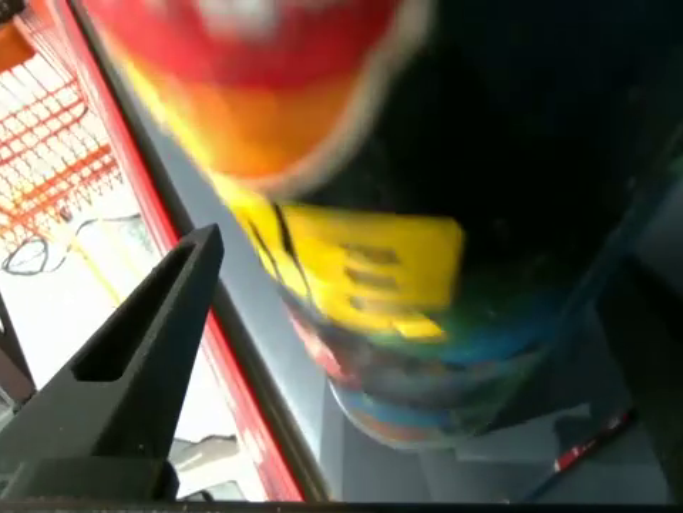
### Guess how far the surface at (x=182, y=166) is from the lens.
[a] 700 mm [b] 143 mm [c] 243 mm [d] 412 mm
c

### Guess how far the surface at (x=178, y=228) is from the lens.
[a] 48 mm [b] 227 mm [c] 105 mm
b

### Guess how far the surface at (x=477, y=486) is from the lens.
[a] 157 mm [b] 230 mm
a

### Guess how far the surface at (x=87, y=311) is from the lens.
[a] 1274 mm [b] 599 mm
a

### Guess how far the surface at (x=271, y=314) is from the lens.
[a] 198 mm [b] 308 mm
a

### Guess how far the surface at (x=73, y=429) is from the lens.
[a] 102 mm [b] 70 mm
b

